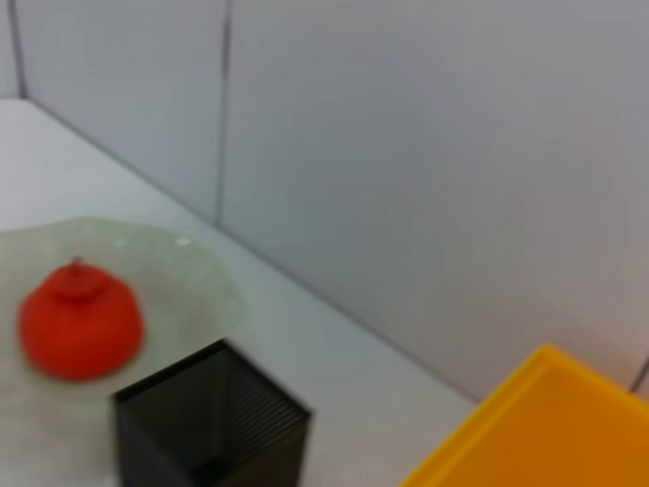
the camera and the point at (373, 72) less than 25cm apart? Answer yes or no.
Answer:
No.
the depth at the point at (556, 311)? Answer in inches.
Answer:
Depth: 16.1in.
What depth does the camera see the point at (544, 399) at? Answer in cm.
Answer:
36.6cm, roughly.
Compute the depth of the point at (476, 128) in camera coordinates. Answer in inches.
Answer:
Somewhere near 15.7in.
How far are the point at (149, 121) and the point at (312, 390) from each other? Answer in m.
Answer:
About 0.353m apart.
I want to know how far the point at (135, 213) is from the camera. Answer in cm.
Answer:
The depth is 63.7cm.
